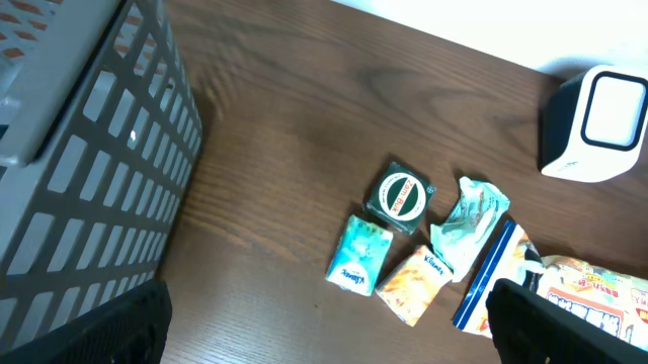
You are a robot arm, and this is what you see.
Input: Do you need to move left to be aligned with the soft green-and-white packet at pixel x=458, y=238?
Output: no
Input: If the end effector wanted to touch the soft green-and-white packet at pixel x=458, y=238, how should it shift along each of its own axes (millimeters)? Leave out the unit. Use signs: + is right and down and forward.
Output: 145, 143, 228
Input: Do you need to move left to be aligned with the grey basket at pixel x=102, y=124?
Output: yes
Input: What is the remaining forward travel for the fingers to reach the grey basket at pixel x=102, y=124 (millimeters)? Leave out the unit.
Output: 88
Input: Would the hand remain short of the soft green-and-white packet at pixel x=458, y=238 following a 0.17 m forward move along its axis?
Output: yes
